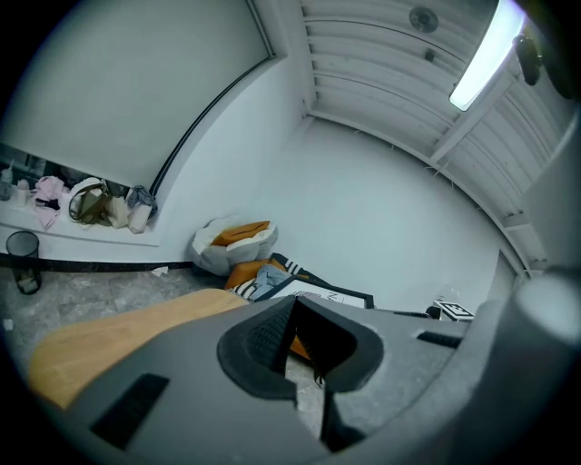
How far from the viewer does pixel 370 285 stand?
4.426 feet

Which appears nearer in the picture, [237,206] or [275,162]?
[237,206]

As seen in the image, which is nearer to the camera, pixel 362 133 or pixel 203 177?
pixel 203 177

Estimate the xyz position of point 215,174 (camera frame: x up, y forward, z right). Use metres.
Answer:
(0.517, 1.092, -0.679)

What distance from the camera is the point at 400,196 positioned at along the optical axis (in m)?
1.366

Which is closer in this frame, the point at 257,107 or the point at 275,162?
the point at 257,107

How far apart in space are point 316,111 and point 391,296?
8.495 ft

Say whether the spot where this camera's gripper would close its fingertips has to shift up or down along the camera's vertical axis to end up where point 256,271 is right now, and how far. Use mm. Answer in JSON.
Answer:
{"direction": "down", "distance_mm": 304}

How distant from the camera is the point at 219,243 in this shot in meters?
1.012

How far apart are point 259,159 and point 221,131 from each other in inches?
23.26

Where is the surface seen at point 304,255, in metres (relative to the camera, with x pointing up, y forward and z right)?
(-0.266, 1.542, 0.150)

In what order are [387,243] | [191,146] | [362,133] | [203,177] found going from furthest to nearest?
1. [362,133]
2. [387,243]
3. [203,177]
4. [191,146]

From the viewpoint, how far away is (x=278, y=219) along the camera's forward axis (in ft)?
5.381

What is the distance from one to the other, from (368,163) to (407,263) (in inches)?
51.14

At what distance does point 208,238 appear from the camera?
45.37 inches

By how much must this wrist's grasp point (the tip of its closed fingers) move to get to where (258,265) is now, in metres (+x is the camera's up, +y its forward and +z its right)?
(-0.260, 1.140, -0.318)

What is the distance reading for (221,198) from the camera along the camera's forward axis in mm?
1287

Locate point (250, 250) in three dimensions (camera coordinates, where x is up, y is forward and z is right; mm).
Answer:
(-140, 1040, -321)

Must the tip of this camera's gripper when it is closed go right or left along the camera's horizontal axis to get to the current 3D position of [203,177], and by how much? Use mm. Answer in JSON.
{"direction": "left", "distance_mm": 749}

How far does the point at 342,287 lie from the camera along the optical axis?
4.633 ft

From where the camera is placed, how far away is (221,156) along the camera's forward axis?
3.407 feet

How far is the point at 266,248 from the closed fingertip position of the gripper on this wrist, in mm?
1122

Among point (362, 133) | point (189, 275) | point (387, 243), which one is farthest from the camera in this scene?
point (362, 133)

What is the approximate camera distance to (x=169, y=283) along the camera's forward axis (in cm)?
94.1

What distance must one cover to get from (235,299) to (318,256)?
3.319 ft

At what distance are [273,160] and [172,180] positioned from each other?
1.218 meters

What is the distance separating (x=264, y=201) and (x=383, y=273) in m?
1.650
